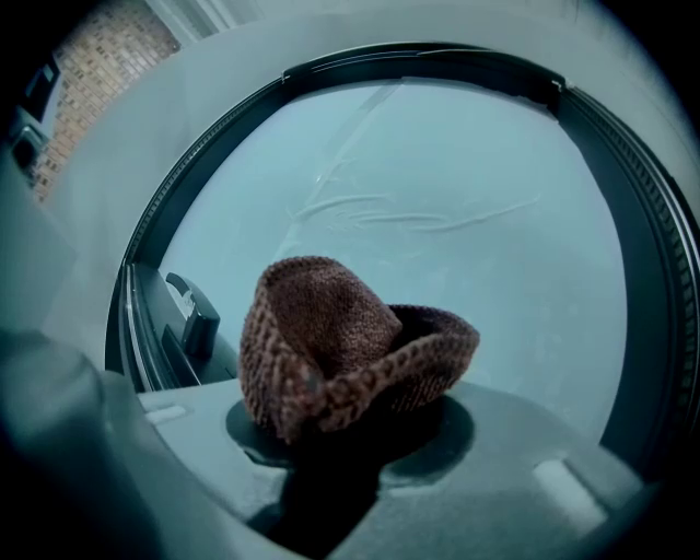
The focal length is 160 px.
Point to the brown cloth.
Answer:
(334, 346)

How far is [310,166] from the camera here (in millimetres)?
192

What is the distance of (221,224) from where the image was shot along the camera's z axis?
0.691ft

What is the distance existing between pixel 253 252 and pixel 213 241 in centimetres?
10.7

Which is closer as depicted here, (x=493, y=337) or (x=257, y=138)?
(x=493, y=337)

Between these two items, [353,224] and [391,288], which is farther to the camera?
[353,224]

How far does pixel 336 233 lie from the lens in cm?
14.7

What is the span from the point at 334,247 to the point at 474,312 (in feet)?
0.398

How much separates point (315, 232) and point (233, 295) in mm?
114

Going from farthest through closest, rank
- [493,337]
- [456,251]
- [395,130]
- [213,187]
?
[213,187] → [395,130] → [456,251] → [493,337]

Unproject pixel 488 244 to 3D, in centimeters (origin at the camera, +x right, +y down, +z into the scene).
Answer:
(11.0, -2.9, 10.9)

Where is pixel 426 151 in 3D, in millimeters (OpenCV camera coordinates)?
(86, -151, 154)

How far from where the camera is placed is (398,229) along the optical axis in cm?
13.2

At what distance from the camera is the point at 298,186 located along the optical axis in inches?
7.24

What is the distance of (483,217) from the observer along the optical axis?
0.116 meters

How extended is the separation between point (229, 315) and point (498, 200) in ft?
0.967

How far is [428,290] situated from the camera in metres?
0.113

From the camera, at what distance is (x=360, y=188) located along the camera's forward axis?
0.157m
